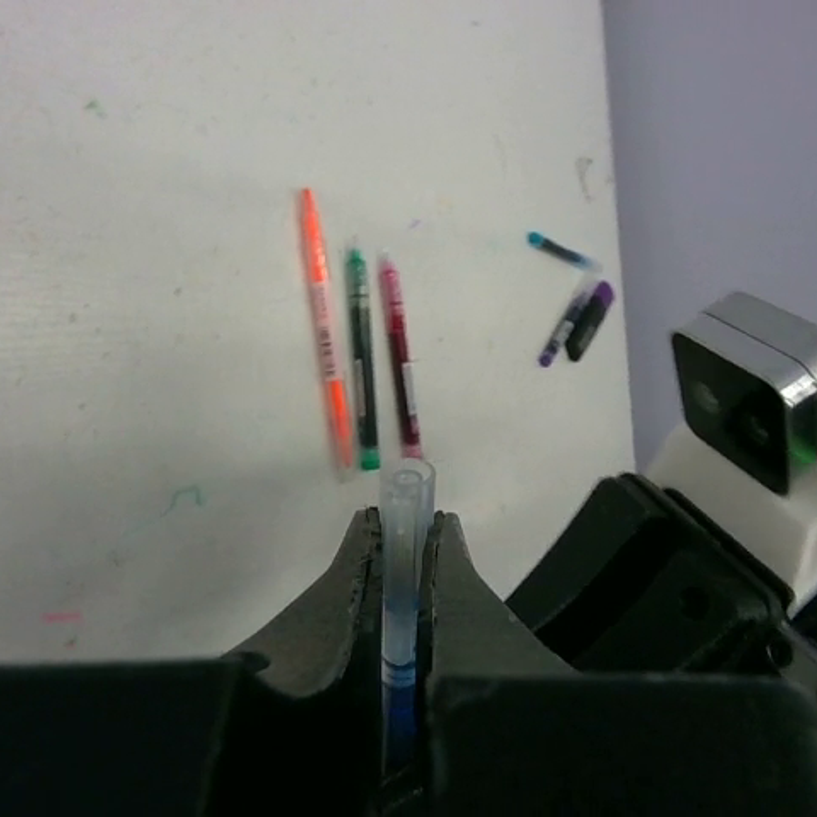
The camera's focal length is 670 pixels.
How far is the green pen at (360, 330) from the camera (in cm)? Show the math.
Real span ≈ 12.1 cm
Endpoints: (354, 242), (370, 470)
Span in the image = sqrt((370 - 354)^2 + (470 - 242)^2) = 229 px
Depth = focal length * real span / span in the image = 670 * 12.1 / 229 = 35.4 cm
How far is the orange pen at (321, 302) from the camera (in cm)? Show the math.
Real span ≈ 14.0 cm
Endpoints: (305, 189), (346, 470)
Span in the image = sqrt((346 - 305)^2 + (470 - 189)^2) = 284 px
Depth = focal length * real span / span in the image = 670 * 14.0 / 284 = 33.0 cm
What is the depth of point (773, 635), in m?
0.162
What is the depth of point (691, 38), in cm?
70.2
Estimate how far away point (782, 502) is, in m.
0.172
